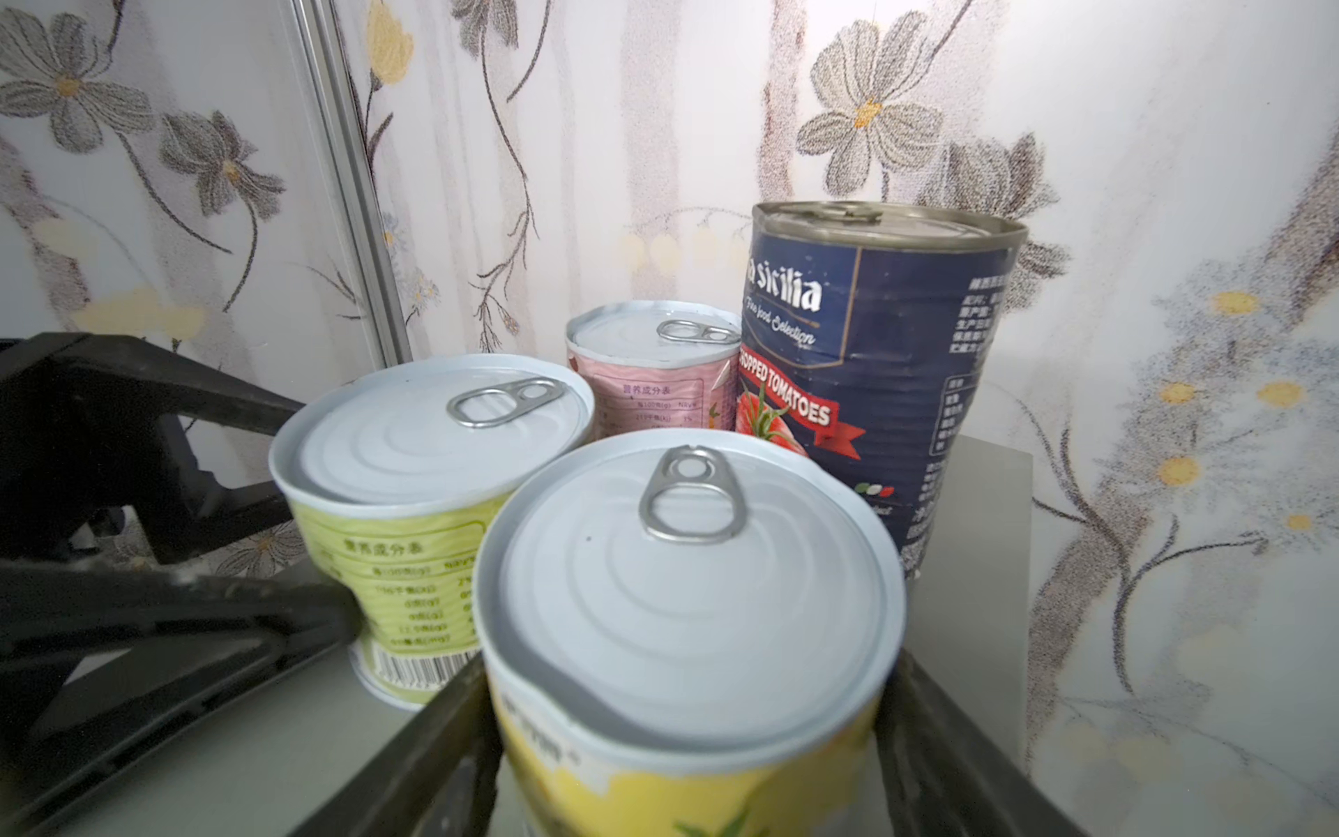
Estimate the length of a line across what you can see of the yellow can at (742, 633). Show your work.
True span ~ 6.4 cm
Edge pixels: (480, 633), (903, 633)
Span in pixels = 903 - 480 = 423 px
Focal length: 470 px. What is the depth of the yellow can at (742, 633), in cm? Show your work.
Distance = focal length * true span / span in pixels = 470 * 6.4 / 423 = 7.1 cm
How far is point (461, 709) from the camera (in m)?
0.077
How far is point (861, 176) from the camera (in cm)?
33.5
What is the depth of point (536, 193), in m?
0.485
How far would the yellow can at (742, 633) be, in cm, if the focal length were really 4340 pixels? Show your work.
Distance = focal length * true span / span in pixels = 4340 * 6.4 / 423 = 65.7 cm
